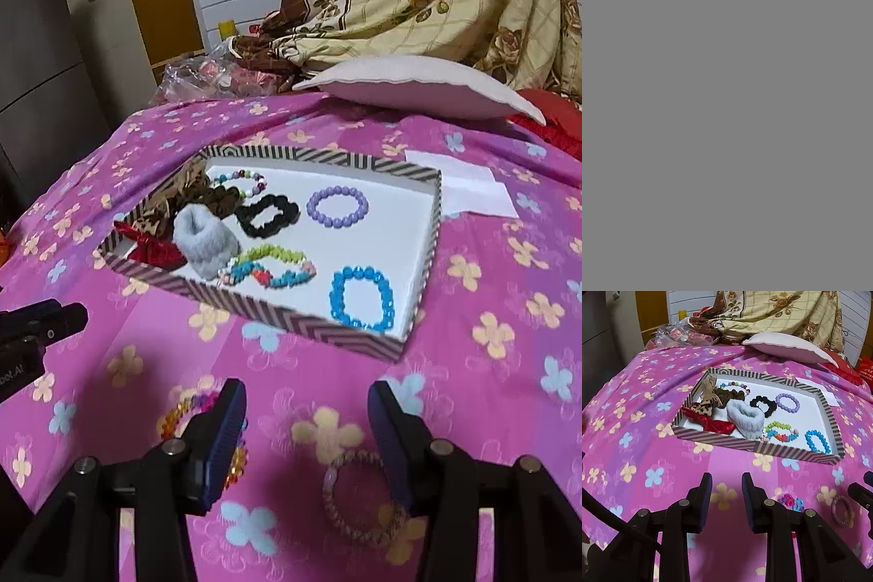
The pink floral cloth at (x=545, y=366) is at a depth of 182 mm.
The striped tray at (x=262, y=311) lies at roughly 228 mm from the camera.
The spot at (x=272, y=220) lies at roughly 332 mm from the camera.
Between the spot at (x=253, y=81) and the spot at (x=310, y=96), the one that lies farther from the camera is the spot at (x=253, y=81).
